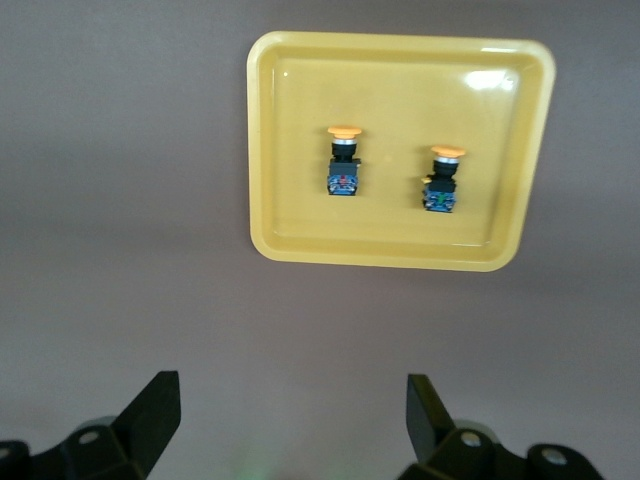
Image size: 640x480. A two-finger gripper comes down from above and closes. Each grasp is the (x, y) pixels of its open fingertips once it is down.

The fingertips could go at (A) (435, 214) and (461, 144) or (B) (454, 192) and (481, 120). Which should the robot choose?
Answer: A

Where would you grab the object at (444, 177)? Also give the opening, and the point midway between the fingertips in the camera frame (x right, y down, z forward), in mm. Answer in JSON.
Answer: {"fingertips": [[412, 176], [461, 179]], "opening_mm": 61, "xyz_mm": [140, -78, 472]}

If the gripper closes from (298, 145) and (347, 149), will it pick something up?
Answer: No

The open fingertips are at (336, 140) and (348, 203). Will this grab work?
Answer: No

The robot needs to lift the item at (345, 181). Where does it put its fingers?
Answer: [[320, 160], [368, 161]]

